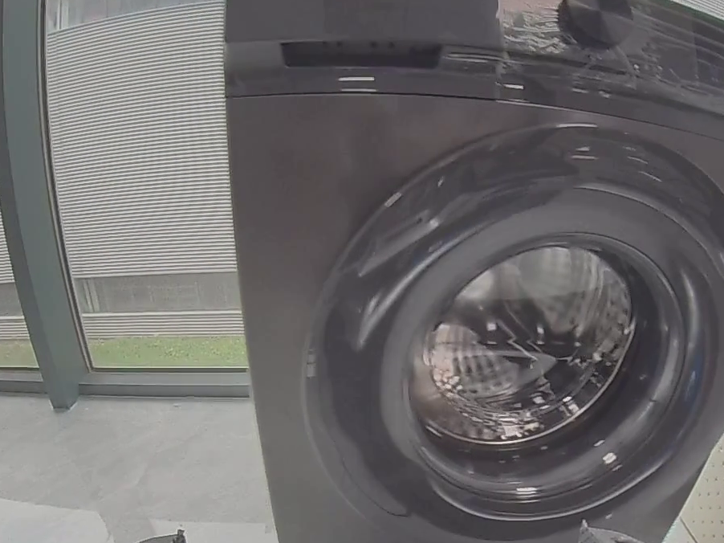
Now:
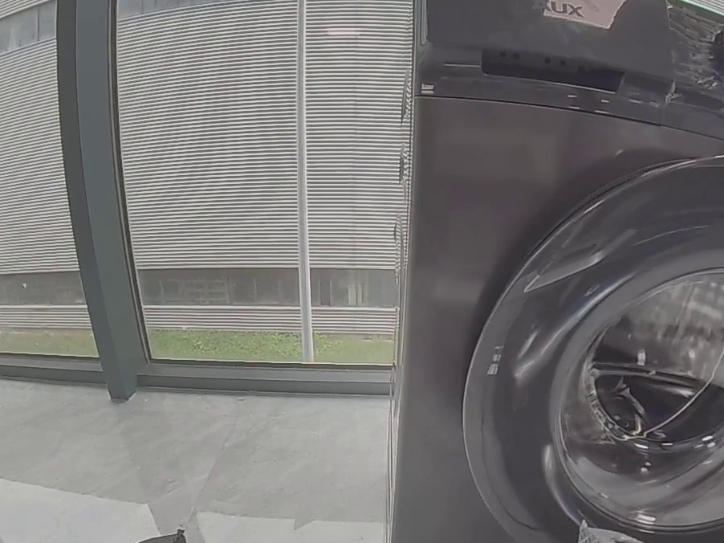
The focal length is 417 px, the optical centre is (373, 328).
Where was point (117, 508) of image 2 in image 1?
[53, 514]
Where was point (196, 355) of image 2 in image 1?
[135, 362]
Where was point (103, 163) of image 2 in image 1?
[36, 175]
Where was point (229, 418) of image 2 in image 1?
[164, 424]
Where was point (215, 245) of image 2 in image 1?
[146, 252]
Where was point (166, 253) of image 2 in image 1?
[109, 261]
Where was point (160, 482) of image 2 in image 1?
[93, 489]
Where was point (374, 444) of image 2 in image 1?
hidden
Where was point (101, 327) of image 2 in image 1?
[38, 337]
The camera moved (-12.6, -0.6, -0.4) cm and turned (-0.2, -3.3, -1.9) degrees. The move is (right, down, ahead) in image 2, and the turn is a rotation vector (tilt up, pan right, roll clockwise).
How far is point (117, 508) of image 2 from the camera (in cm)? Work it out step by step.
Match in image 1: (53, 514)
Lens distortion: too large to triangulate
Estimated depth ≈ 77.1 cm
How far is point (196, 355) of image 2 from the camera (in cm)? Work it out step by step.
Match in image 1: (135, 362)
Lens distortion: too large to triangulate
Estimated depth ≈ 126.2 cm
